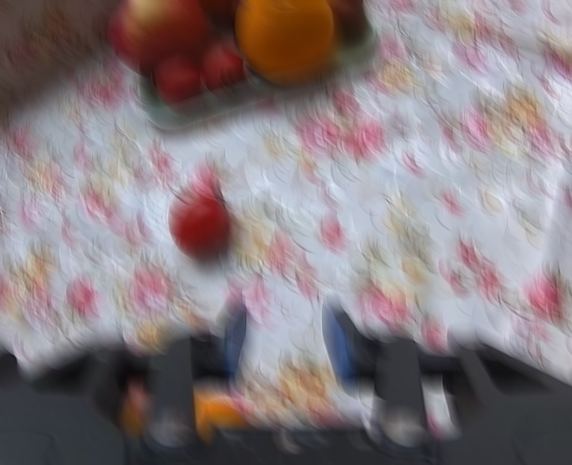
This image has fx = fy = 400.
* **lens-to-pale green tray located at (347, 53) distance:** 26.8 cm.
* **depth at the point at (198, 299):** 23.0 cm.
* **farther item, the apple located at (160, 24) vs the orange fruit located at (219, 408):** The apple.
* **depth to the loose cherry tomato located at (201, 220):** 21.8 cm.
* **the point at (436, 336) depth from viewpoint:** 19.8 cm.
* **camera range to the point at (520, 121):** 22.8 cm.
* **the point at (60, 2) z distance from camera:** 27.7 cm.
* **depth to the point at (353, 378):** 9.4 cm.
